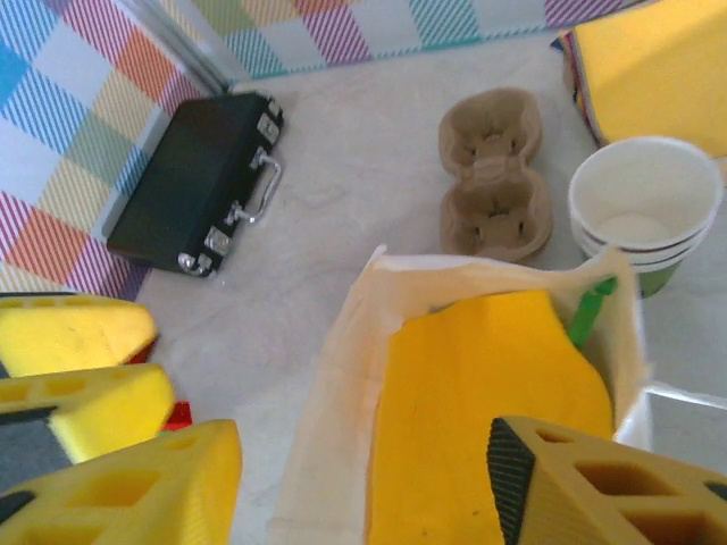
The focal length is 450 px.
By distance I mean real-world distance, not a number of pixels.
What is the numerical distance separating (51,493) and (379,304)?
182 millimetres

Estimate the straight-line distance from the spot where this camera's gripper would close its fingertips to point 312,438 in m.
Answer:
0.125

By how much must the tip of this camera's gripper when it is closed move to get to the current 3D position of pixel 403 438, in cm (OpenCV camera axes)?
(2.3, 5.4, 14.7)

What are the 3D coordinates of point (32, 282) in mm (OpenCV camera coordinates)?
(-470, 12, 638)

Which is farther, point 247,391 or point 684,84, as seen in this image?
point 247,391

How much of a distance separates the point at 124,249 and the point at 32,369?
53.3cm

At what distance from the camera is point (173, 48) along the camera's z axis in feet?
2.611

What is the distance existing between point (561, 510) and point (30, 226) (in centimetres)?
76.0

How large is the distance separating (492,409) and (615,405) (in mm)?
68

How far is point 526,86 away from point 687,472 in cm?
57.4

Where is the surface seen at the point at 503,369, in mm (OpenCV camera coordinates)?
(90, 59, 274)

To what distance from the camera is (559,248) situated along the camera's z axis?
0.452 metres

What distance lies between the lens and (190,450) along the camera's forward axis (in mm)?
76

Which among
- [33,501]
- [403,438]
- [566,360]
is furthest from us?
[566,360]

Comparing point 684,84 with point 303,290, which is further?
point 303,290

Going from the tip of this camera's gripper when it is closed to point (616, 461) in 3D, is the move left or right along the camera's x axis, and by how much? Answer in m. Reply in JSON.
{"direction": "right", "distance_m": 0.039}

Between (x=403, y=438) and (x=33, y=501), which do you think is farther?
(x=403, y=438)

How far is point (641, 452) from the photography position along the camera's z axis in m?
0.072

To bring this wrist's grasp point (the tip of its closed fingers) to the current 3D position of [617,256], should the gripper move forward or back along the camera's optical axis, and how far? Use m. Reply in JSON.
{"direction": "forward", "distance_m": 0.087}

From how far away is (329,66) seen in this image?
2.501 feet

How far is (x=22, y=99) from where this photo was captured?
0.608 meters

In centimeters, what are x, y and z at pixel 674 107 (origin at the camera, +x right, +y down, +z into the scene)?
(29.9, -15.8, 41.9)

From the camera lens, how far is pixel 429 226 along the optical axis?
528 millimetres

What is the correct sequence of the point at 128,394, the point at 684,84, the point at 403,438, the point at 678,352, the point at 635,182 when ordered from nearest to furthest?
the point at 128,394 < the point at 403,438 < the point at 635,182 < the point at 678,352 < the point at 684,84

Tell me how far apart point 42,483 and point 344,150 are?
0.613 m

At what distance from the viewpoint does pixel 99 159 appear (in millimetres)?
708

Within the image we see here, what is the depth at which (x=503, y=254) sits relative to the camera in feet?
1.367
